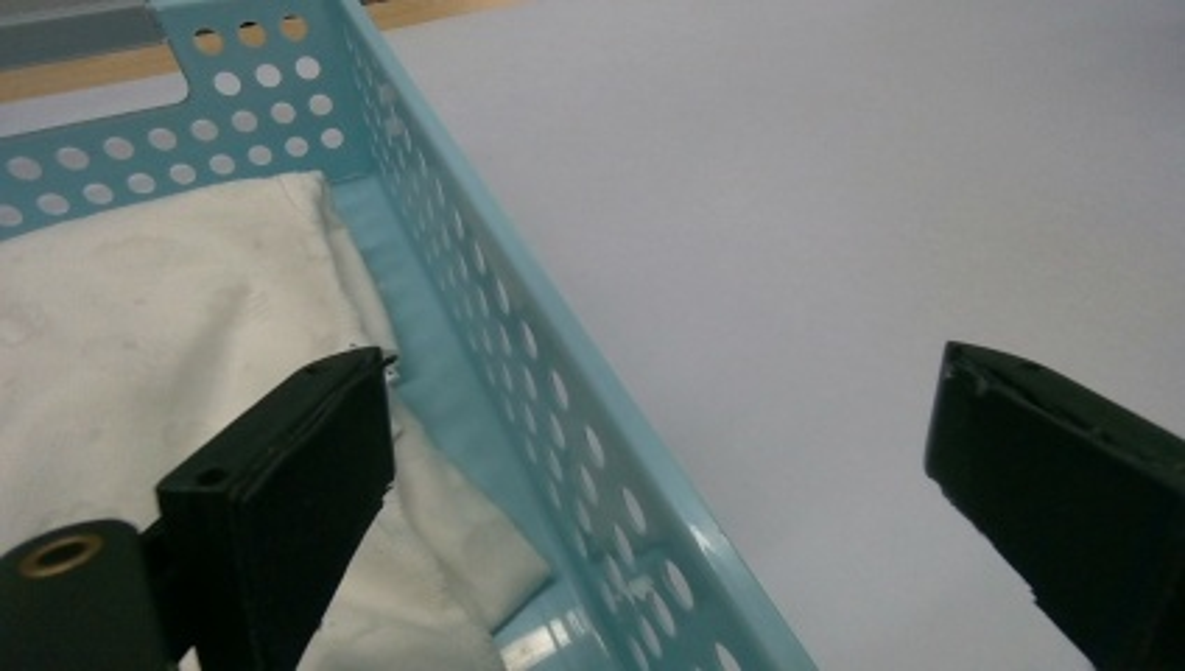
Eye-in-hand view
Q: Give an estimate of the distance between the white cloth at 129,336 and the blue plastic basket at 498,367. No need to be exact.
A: 103mm.
